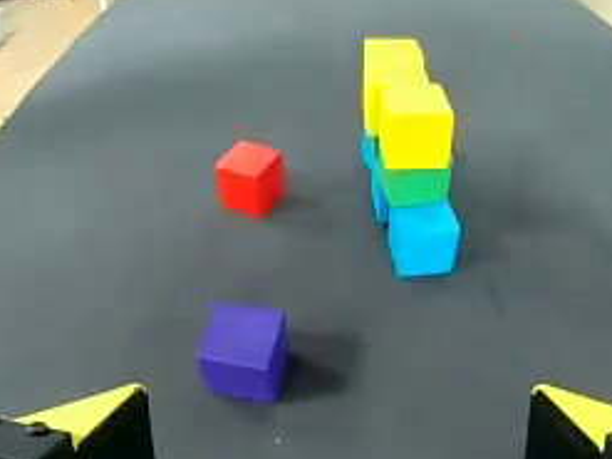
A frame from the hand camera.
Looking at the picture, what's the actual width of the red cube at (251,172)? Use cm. roughly 3.9 centimeters
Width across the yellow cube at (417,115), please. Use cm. roughly 3.3 centimeters
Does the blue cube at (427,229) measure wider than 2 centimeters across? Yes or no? yes
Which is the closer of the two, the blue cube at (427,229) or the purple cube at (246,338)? the purple cube
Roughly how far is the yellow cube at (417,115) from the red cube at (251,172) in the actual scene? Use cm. roughly 10.9 centimeters
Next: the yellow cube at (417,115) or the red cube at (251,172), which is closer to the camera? the yellow cube
